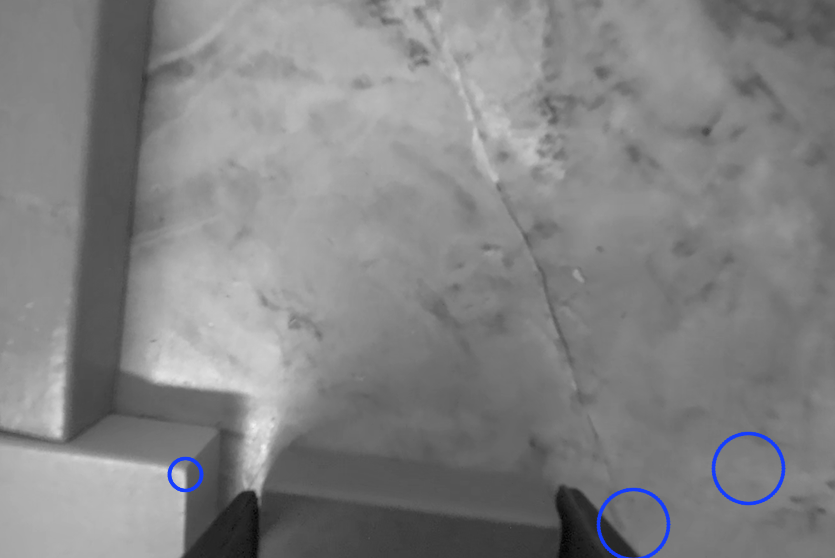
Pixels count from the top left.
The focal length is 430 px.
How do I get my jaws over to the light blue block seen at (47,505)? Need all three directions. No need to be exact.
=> Left 7 cm / up 1 cm / back 1 cm
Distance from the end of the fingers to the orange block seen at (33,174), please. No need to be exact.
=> 10 cm
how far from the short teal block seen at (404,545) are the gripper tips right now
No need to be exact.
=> 1 cm
